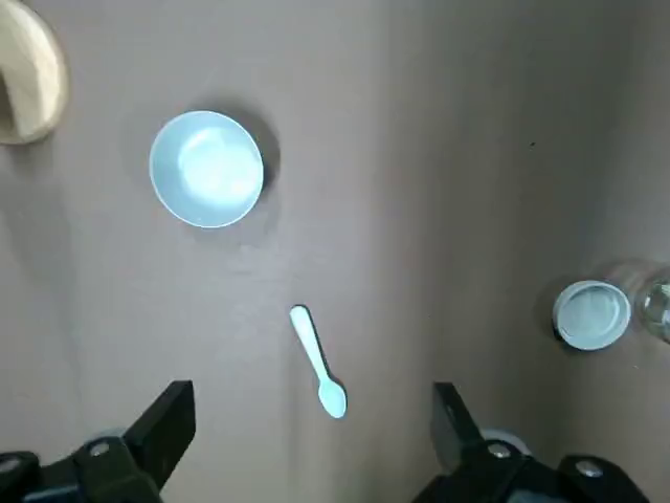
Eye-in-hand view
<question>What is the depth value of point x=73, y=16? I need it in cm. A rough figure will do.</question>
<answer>About 43 cm</answer>
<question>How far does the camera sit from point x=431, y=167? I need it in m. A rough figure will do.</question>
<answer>About 0.46 m</answer>
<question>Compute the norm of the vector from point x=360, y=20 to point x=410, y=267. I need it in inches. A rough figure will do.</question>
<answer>About 11 in</answer>
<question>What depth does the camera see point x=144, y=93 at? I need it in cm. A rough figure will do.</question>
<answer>About 45 cm</answer>
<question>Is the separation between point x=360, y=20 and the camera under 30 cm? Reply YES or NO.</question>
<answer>NO</answer>
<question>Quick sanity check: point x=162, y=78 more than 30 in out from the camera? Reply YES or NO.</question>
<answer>NO</answer>
